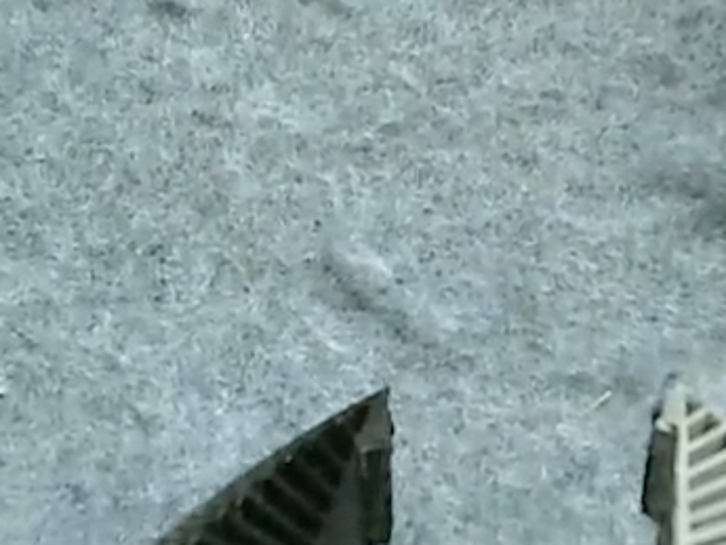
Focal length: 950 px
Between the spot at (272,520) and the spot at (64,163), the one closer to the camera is the spot at (272,520).
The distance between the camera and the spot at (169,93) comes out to 18.1 centimeters.
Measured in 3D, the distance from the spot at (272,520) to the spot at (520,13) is 10.5 centimeters.
